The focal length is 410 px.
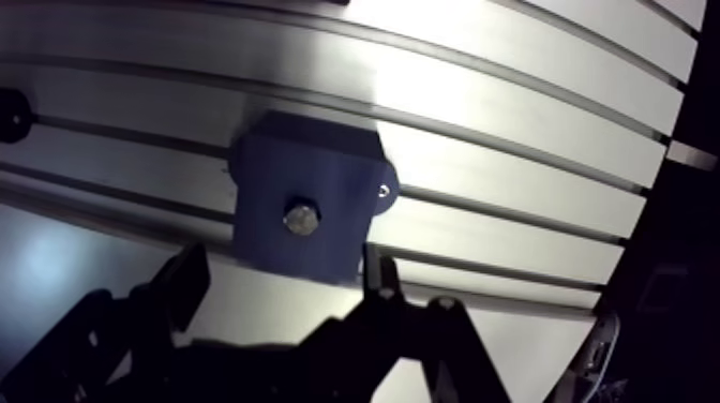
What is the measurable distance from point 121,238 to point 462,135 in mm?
272

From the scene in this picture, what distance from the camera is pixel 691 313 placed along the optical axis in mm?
1664

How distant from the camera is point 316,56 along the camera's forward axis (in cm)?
25.0

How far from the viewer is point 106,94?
25.4 centimetres

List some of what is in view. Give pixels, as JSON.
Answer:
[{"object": "screw", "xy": [384, 191]}]

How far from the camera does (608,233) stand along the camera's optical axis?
307 mm

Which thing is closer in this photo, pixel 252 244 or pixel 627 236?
pixel 252 244

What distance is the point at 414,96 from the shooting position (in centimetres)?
26.2

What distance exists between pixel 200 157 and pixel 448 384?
241 mm

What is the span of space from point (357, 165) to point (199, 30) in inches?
5.75

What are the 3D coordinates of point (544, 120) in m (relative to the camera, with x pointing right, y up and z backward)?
(0.136, 0.066, -0.268)

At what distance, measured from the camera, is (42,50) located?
0.235 m

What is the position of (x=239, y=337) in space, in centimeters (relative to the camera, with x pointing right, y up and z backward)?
(-9.9, -10.6, -33.0)

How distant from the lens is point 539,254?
0.313 m

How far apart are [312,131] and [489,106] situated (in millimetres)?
123

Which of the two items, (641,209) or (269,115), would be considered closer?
(269,115)

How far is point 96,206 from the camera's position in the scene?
0.959 feet
